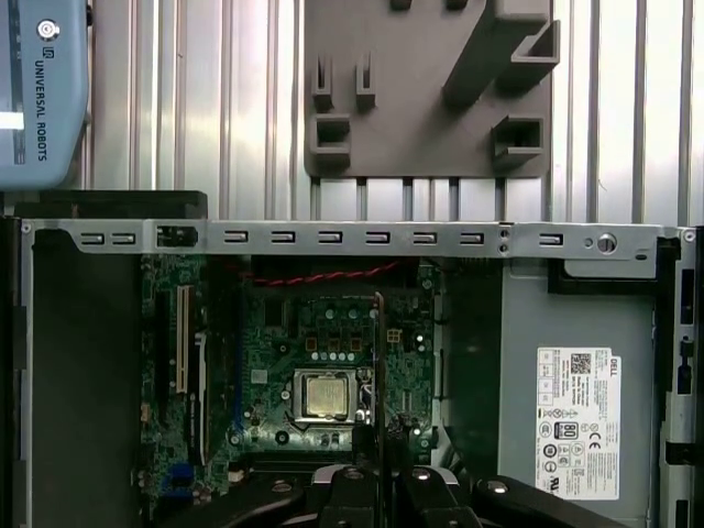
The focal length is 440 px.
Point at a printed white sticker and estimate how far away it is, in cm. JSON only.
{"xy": [578, 417], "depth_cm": 21.8}
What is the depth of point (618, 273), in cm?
20.5
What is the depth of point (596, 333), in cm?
21.8
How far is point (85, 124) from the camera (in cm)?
36.2
